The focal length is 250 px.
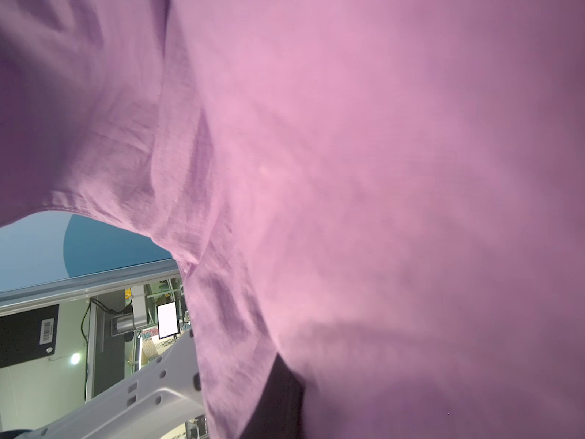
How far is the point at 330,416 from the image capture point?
6.4 cm

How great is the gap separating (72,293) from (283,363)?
2.031ft

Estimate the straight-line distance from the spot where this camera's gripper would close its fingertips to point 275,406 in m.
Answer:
0.037

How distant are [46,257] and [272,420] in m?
0.619

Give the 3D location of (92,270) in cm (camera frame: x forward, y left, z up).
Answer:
(53.6, 41.5, -9.9)

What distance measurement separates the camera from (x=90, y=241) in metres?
0.498

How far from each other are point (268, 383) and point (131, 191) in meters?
0.135

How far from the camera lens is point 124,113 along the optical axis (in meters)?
0.144

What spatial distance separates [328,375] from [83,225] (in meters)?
0.562

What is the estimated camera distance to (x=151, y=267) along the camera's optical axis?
582 mm

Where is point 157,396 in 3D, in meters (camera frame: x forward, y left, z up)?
(0.207, 0.108, -0.132)

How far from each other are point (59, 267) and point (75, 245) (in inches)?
2.36

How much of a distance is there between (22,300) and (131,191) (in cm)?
53.3

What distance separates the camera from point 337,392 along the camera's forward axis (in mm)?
66

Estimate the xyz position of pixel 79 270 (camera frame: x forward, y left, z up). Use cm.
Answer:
(52.3, 43.0, -9.5)

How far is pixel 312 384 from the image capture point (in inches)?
2.86

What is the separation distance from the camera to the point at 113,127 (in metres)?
0.146

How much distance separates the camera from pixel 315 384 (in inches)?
2.97

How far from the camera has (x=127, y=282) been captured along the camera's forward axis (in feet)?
1.816
